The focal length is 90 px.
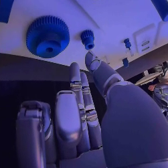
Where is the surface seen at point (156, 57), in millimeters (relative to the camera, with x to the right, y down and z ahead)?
(372, -123, 364)

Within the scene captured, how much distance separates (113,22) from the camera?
0.407ft

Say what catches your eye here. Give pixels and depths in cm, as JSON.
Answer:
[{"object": "blue gear", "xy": [48, 36], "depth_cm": 10.2}]

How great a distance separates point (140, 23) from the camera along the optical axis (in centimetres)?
13.3

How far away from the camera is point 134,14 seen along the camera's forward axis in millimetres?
111

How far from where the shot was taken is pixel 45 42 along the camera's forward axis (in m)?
0.104

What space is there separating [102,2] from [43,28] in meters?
0.070

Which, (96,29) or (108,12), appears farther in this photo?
(96,29)

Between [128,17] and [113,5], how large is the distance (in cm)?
4.2

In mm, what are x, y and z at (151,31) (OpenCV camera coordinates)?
(145, -102, 154)

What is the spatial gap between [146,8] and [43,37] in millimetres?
147

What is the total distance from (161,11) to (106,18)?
71mm

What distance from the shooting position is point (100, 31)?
0.146 m

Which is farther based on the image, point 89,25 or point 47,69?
point 47,69

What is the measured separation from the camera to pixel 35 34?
99 millimetres

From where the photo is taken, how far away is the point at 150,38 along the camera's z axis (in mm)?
179

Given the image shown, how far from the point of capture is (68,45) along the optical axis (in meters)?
0.159

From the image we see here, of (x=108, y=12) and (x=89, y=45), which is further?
(x=89, y=45)
